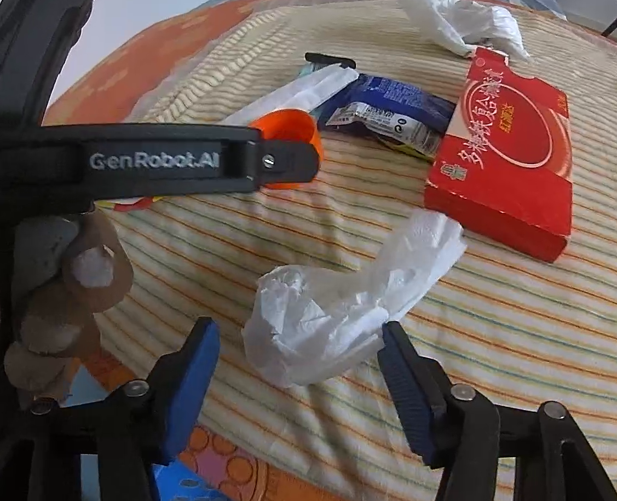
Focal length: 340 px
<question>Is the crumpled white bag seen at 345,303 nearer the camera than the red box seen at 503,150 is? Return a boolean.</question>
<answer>true</answer>
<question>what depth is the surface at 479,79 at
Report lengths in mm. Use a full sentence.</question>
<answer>Seen from the camera, the surface at 479,79 lies at a depth of 175 mm.</answer>
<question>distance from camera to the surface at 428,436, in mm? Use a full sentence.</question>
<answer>The surface at 428,436 sits 68 mm from the camera.</answer>
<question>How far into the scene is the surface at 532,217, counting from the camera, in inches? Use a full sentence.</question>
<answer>Relative to the camera, the surface at 532,217 sits at a depth of 5.0 in.</answer>
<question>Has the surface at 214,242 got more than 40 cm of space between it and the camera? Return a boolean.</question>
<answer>false</answer>
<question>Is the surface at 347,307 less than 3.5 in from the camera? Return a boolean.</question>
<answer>false</answer>
